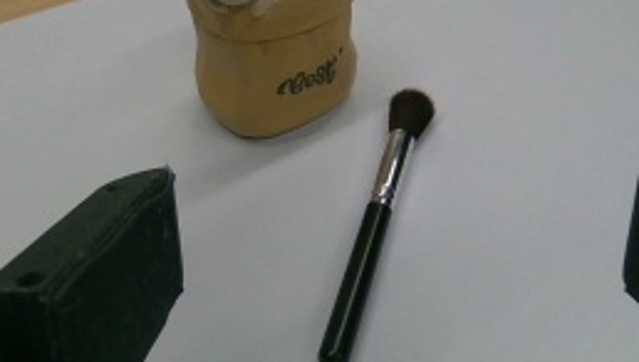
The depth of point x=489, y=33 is 334 mm.
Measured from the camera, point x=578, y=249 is 229 mm away.
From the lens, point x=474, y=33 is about 334 mm away.
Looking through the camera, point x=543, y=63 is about 313 mm away.
